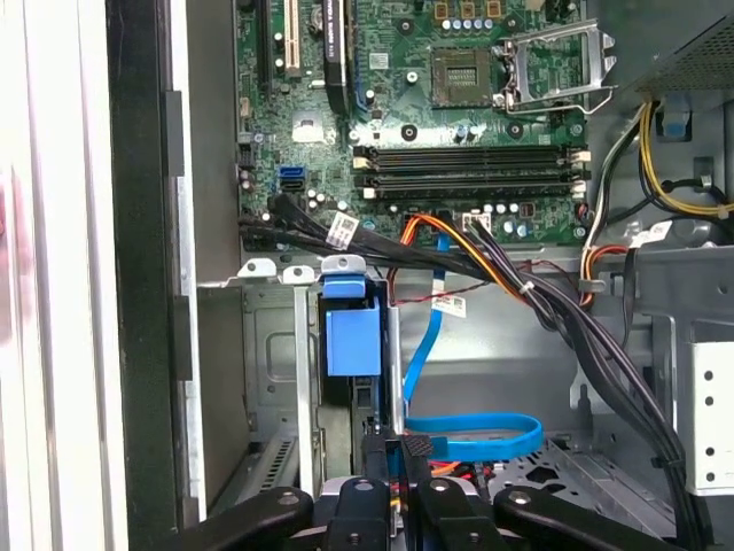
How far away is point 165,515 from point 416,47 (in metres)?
0.314

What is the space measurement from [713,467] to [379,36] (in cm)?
31.2

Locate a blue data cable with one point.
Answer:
(487,447)

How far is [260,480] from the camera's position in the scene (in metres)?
0.258

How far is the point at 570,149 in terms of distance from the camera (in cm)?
30.8

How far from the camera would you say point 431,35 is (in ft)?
1.049

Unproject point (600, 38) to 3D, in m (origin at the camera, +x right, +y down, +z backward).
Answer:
(0.155, -0.159, -0.296)

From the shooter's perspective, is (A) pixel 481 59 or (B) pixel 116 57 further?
(A) pixel 481 59

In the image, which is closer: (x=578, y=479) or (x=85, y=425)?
(x=578, y=479)

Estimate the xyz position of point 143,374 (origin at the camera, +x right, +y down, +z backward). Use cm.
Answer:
(-8.0, 3.4, -16.4)

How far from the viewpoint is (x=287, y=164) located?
0.319 meters

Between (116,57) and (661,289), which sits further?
(661,289)

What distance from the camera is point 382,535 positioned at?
0.090 m

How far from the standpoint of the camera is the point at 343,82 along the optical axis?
0.254 m

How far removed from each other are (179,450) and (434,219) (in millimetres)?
190

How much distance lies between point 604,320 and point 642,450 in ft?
0.264

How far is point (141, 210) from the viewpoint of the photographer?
163mm

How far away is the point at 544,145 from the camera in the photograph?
31.5 centimetres
